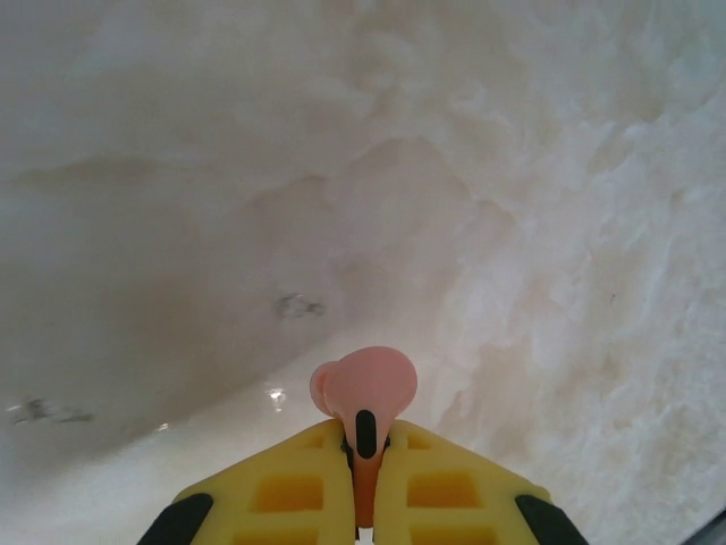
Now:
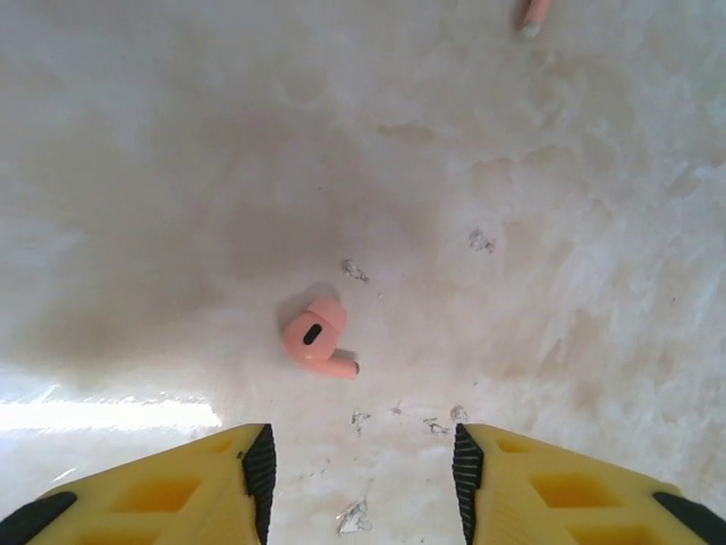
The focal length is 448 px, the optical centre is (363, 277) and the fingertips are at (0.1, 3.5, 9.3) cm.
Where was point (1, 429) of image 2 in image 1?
out of view
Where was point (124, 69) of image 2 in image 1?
out of view
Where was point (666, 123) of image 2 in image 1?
[576, 75]
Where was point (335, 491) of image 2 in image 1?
out of view
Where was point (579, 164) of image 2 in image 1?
[446, 156]
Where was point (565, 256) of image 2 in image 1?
[449, 286]
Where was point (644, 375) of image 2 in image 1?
[585, 390]
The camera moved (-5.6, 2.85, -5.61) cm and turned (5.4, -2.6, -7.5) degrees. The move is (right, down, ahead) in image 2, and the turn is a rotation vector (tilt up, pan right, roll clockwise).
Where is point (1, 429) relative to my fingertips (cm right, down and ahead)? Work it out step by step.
Same point in image 1: out of view, so can't triangulate
Depth by eye: about 10.6 cm
Right of the camera: about -8.7 cm
Down from the camera: about 3.7 cm
Offset = (right, down, depth) - fingertips = (-8.7, 3.7, 10.6) - (0.1, 3.5, 9.3) = (-8.8, 0.2, 1.3) cm
Between the fingers? no
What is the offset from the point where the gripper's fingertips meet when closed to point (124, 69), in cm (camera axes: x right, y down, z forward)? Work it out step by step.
Same point in image 1: out of view, so can't triangulate
Depth by eye: about 10.2 cm
Right of the camera = (x - centre x) * depth / focal length = (124 - 363) * 10.2 / 448 = -5.4 cm
Down from the camera = (y - centre y) * depth / focal length = (69 - 277) * 10.2 / 448 = -4.7 cm
Offset = (right, down, depth) - fingertips = (-5.4, -4.7, 10.2) - (0.1, 3.5, 9.3) = (-5.5, -8.2, 0.9) cm
Between the fingers? no
